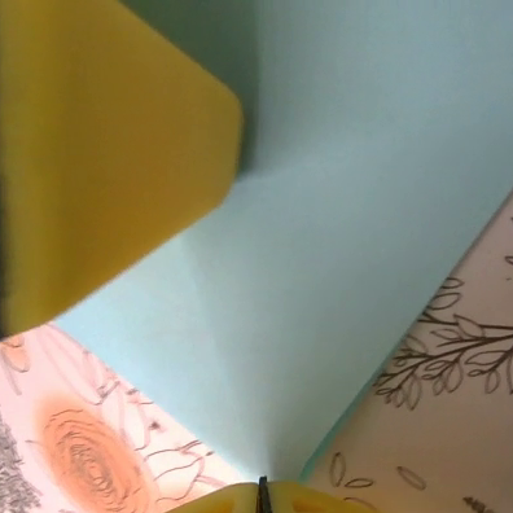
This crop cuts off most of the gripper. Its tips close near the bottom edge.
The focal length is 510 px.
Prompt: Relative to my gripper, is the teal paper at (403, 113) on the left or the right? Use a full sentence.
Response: With respect to the fingers, the teal paper at (403, 113) is located on the right.

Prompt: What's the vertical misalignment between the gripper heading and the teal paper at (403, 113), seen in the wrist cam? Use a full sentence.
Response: From the hand camera's perspective, the teal paper at (403, 113) is offset from the gripper centerline by 6.7cm up.

